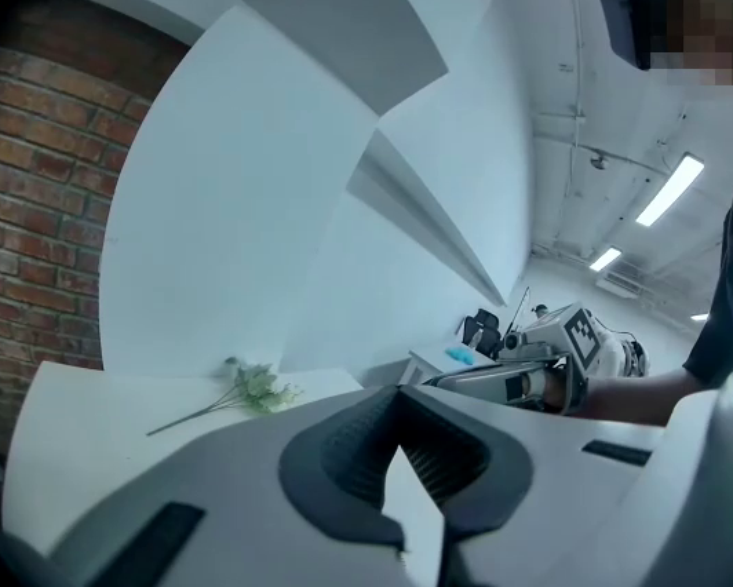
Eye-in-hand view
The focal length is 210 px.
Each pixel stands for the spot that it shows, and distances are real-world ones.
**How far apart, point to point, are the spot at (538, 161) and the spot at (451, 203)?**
82 inches

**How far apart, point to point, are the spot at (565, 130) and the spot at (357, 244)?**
91 inches

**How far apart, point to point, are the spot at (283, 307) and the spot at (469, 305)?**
78 inches

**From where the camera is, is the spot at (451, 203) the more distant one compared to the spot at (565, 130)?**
no

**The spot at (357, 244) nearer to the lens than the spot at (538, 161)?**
yes

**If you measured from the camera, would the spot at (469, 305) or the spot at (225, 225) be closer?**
the spot at (225, 225)

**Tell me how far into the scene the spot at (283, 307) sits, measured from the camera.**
19 inches

